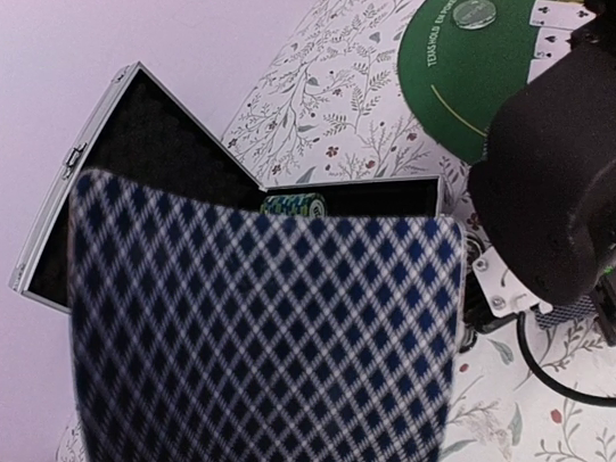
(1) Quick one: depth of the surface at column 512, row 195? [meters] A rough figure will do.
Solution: 0.11 m
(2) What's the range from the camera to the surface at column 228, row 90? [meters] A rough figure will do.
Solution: 0.59 m
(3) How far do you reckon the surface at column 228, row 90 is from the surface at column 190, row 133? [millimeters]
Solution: 283 mm
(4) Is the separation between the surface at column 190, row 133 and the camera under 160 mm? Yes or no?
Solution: no
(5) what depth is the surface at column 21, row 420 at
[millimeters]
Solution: 430 mm
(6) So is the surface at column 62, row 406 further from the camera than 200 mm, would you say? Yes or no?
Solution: yes
